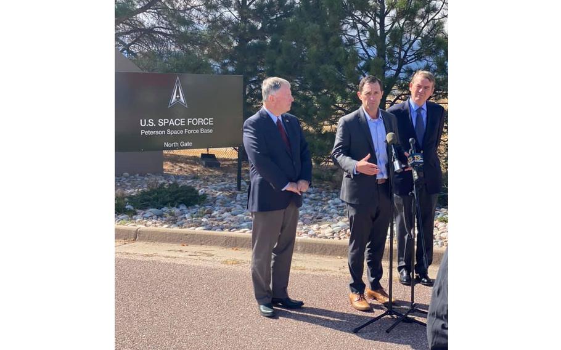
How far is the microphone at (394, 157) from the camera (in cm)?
452.0
